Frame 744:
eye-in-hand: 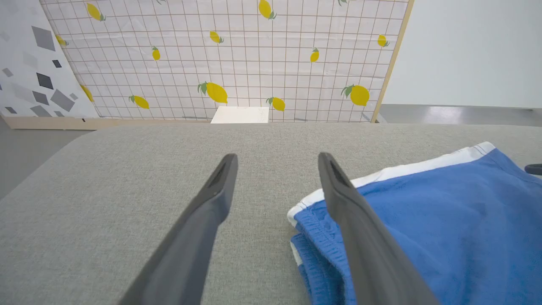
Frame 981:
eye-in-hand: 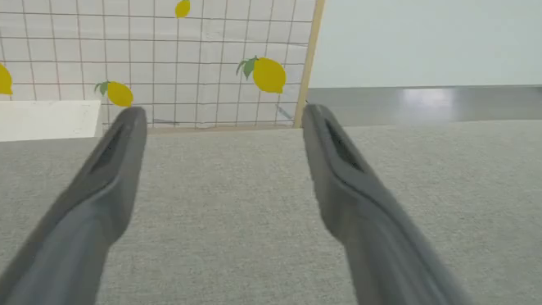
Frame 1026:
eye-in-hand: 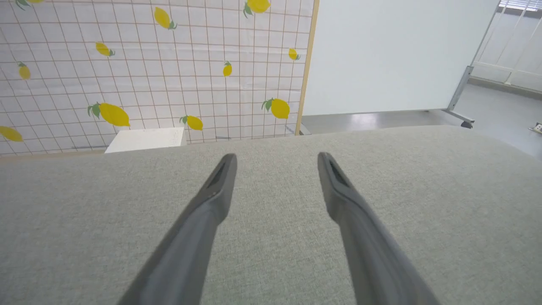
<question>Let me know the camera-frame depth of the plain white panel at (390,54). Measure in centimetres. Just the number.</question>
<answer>104.7</answer>
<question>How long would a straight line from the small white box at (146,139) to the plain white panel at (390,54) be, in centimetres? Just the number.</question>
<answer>118.0</answer>
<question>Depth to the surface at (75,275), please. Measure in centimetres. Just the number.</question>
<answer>14.1</answer>
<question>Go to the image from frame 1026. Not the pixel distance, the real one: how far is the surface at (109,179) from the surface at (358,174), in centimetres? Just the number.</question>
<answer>29.6</answer>
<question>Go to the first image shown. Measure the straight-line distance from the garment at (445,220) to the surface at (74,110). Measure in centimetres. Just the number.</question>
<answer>131.8</answer>
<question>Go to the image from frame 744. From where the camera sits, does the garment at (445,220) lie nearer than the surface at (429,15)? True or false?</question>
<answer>True.</answer>
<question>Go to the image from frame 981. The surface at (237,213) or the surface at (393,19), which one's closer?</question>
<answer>surface at (237,213)</answer>
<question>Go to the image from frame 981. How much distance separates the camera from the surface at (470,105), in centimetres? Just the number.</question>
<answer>140.8</answer>
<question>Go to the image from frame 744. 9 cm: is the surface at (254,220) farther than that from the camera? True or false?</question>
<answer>True.</answer>
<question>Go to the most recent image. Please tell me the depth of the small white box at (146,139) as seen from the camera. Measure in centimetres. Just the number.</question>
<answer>70.3</answer>
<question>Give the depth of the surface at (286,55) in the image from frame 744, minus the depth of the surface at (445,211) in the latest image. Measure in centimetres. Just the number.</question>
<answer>54.4</answer>
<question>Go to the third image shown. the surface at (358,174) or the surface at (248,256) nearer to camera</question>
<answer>surface at (248,256)</answer>
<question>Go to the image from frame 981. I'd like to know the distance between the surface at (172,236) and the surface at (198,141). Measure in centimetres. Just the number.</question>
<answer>12.6</answer>
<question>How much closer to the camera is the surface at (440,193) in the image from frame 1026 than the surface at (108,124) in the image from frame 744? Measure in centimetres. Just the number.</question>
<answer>72.8</answer>
